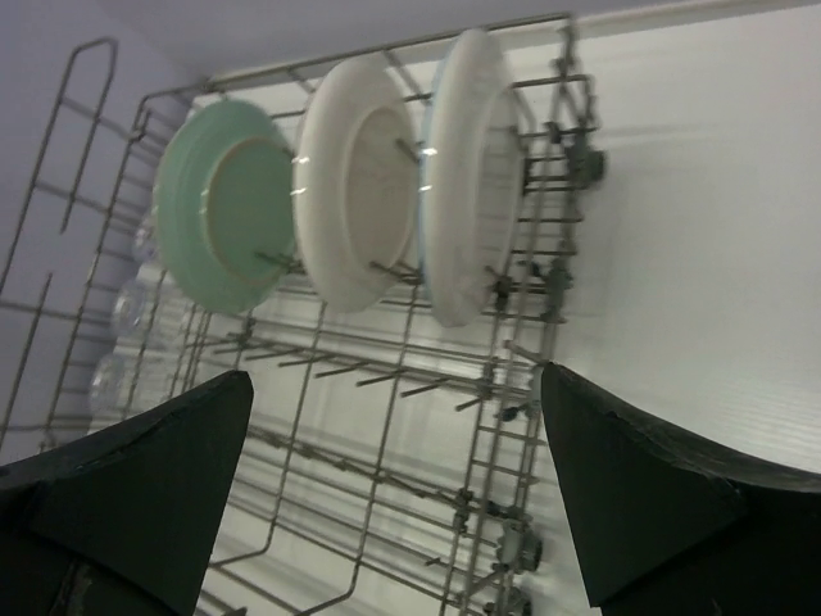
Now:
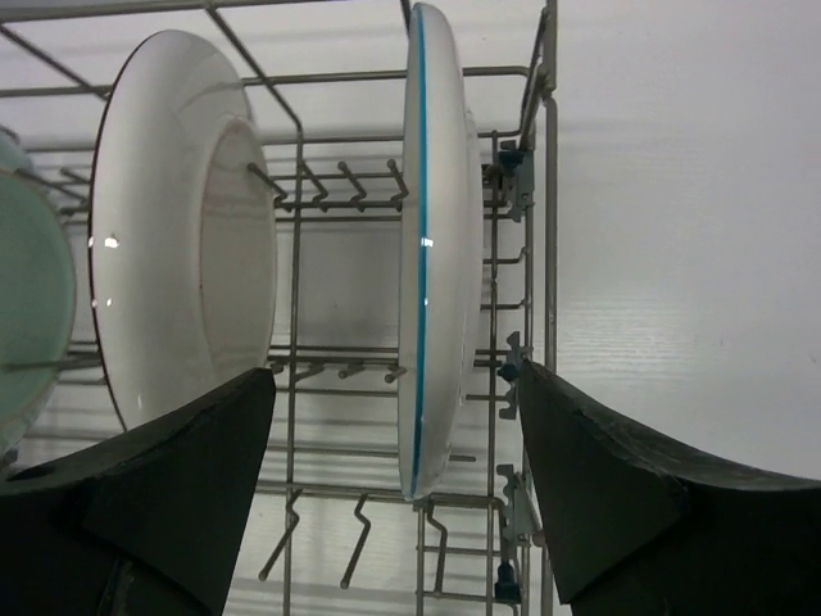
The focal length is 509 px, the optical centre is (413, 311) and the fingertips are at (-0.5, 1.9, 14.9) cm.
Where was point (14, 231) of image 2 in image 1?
[274, 178]
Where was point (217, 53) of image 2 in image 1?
[384, 76]
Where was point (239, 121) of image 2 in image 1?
[382, 111]
